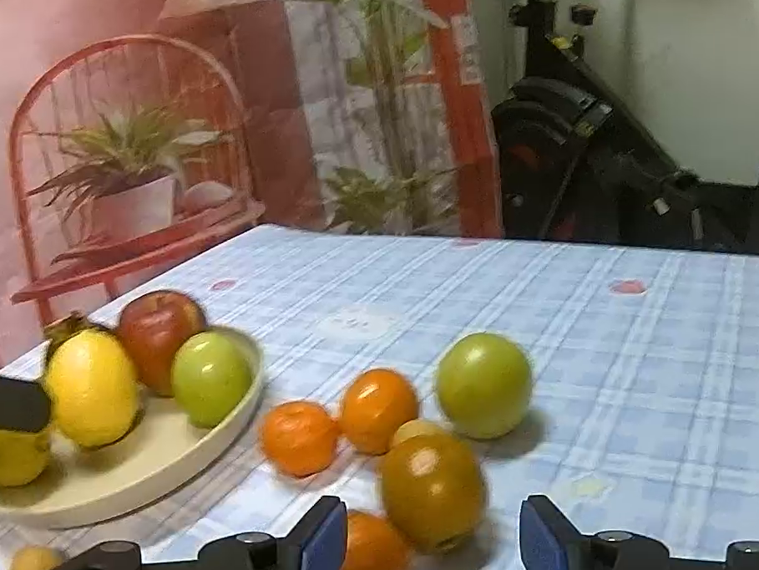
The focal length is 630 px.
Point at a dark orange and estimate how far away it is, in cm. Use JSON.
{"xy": [432, 491], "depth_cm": 21.6}
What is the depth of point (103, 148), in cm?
86.4
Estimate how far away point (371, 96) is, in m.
1.096
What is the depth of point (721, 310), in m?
0.368
